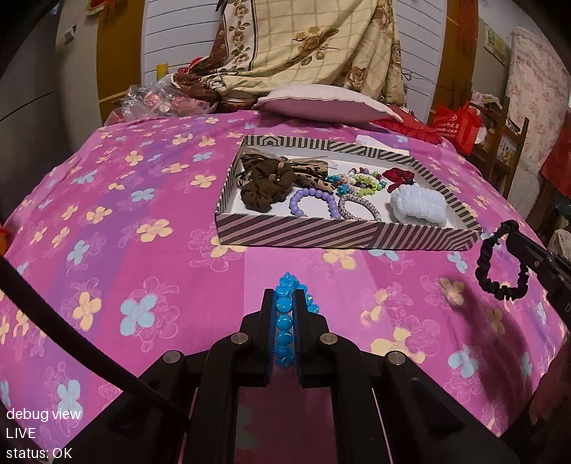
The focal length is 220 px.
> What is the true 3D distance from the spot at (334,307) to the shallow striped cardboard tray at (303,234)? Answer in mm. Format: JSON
{"answer_mm": 70}
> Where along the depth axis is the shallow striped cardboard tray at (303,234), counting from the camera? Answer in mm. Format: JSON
{"answer_mm": 198}
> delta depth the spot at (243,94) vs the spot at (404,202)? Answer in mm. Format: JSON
{"answer_mm": 497}
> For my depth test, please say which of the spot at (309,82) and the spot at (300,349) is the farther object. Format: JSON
{"answer": "spot at (309,82)"}
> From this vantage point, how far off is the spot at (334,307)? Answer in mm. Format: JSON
{"answer_mm": 168}
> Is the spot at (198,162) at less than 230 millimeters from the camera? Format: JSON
{"answer": false}
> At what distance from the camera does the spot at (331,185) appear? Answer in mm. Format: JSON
{"answer_mm": 273}
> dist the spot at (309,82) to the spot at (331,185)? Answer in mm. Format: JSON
{"answer_mm": 734}
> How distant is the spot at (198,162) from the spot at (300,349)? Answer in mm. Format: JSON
{"answer_mm": 349}
